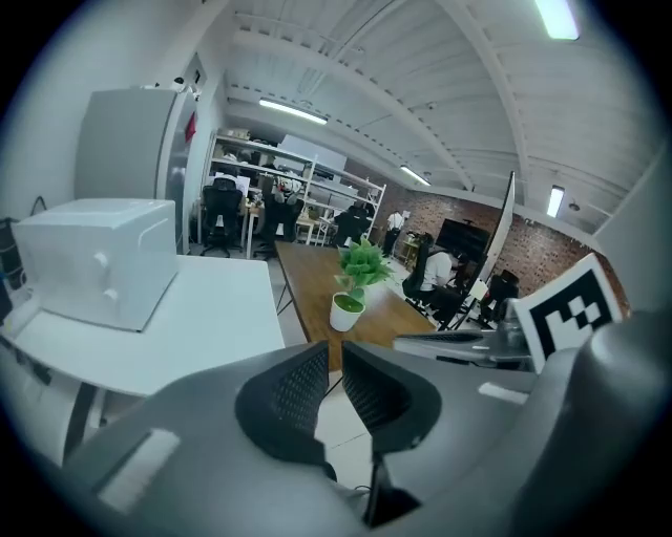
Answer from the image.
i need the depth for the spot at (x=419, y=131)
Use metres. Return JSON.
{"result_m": 2.05}
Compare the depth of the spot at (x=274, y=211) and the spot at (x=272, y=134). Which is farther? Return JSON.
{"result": "spot at (x=272, y=134)"}
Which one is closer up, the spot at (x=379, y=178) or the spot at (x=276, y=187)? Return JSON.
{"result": "spot at (x=276, y=187)"}
